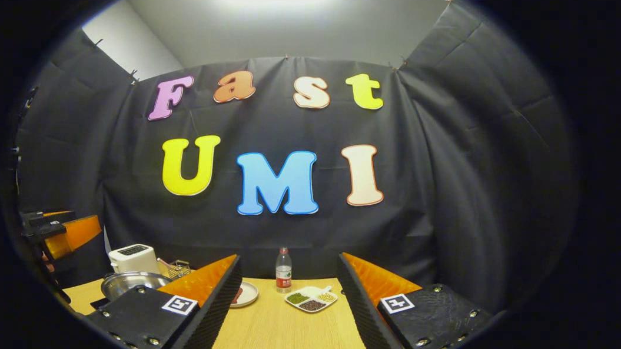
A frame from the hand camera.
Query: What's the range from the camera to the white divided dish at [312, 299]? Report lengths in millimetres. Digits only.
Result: 527
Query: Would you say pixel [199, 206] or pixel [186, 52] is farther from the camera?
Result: pixel [186, 52]
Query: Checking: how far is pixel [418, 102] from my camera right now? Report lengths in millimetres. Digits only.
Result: 809
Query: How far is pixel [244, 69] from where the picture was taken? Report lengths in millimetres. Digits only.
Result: 898
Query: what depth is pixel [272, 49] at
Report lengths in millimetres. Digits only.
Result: 1967
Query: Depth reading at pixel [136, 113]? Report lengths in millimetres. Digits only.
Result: 705
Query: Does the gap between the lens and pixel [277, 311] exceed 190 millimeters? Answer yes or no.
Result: Yes
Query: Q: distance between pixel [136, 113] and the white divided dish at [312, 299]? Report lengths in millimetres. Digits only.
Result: 1413
